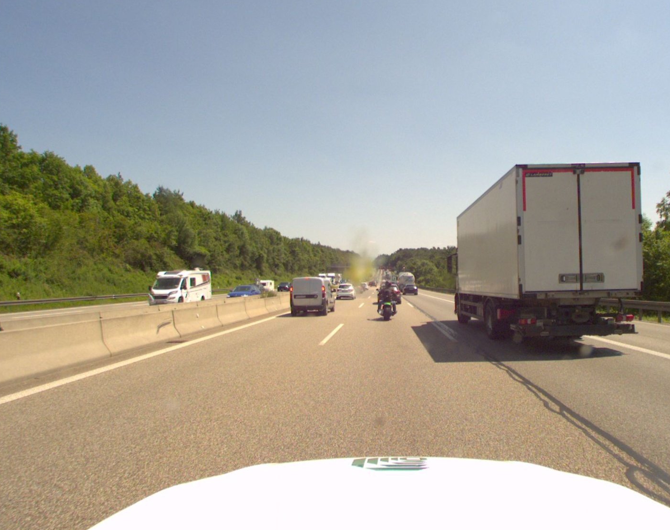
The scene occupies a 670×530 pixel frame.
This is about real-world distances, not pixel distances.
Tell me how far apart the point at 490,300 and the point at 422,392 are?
6405mm

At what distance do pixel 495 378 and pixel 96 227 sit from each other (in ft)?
216

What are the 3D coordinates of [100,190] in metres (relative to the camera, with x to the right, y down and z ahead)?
(-34.52, -10.87, 74.35)

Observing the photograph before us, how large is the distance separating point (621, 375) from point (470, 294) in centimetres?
736

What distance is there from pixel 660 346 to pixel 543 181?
488 cm

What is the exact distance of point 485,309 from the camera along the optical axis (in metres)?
12.9

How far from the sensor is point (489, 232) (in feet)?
38.2

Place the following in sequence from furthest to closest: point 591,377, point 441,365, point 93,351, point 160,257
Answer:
1. point 160,257
2. point 93,351
3. point 441,365
4. point 591,377

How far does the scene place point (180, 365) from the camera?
9.32 meters

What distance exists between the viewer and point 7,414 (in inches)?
241

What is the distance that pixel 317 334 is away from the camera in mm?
14518

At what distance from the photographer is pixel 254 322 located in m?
19.4

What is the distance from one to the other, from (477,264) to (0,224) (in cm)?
5008

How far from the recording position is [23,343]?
27.8 ft

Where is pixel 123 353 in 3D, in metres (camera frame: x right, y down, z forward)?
(-4.72, 2.01, 11.07)

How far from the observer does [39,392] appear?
7.38 meters

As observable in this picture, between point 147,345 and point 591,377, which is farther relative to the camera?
point 147,345

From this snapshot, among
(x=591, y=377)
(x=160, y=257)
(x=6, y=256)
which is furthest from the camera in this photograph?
(x=160, y=257)

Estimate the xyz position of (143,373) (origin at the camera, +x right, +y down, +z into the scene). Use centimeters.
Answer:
(-338, 195, 868)

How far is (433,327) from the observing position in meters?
15.6

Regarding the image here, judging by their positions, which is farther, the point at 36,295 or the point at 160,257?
the point at 160,257

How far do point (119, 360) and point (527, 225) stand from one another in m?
8.88

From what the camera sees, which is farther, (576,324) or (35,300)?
(35,300)
